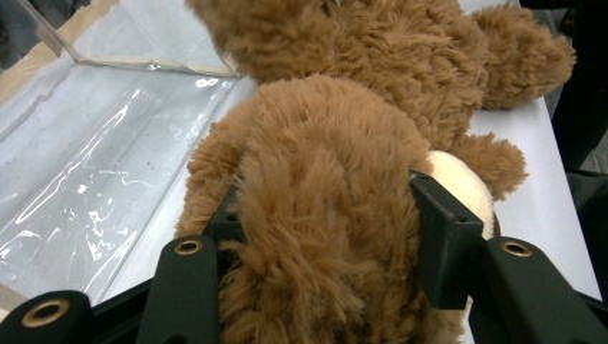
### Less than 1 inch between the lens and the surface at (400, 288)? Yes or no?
No

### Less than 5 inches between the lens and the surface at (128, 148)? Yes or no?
No

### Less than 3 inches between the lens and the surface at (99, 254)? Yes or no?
No

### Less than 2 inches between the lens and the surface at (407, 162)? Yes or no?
No

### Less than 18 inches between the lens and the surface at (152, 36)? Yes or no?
Yes

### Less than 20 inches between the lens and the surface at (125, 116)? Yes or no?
Yes

